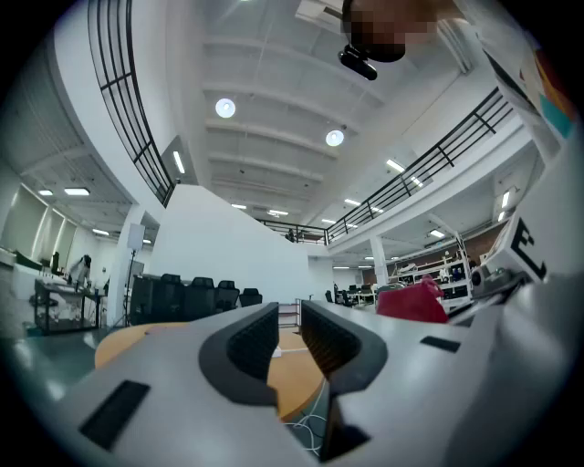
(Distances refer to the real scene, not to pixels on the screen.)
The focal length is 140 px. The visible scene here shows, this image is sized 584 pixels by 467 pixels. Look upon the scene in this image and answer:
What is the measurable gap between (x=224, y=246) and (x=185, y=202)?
5.363 ft

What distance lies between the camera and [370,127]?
12.592 ft

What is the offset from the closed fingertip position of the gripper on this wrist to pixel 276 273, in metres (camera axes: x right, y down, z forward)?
(-0.382, 0.938, 3.321)

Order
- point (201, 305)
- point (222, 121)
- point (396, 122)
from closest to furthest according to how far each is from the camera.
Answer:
1. point (201, 305)
2. point (396, 122)
3. point (222, 121)

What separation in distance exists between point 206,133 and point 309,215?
6.910 meters

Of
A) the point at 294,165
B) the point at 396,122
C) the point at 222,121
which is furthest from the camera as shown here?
the point at 294,165

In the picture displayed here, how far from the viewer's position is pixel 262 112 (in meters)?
3.688

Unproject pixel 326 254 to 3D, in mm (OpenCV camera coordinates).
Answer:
(1610, 956, 6264)

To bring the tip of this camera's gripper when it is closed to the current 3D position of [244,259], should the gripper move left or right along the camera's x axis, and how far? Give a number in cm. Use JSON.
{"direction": "left", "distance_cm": 115.2}

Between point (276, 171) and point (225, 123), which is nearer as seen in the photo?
point (225, 123)

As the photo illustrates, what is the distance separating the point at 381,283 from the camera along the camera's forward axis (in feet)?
11.153

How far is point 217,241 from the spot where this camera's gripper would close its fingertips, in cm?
345.9

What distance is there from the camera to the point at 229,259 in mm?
3048

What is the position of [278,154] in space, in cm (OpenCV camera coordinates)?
(-54.3, -339.4, 534.9)

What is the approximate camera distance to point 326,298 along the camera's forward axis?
20.187 feet

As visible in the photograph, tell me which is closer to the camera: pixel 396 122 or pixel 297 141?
pixel 396 122

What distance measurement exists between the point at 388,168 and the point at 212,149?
25.223 ft

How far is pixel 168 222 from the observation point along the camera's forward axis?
275.4cm

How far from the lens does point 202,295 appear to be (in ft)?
5.908

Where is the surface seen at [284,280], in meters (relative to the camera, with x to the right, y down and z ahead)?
(-0.189, 1.185, 3.434)

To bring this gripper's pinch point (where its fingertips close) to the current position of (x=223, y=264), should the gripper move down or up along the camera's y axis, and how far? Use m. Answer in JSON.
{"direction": "down", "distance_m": 0.631}

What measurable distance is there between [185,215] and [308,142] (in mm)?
4961

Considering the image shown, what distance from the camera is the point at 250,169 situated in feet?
19.040

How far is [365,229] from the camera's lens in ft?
13.674

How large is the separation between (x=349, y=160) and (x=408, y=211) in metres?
3.446

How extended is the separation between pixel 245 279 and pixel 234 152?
5.050m

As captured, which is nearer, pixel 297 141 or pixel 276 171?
pixel 297 141
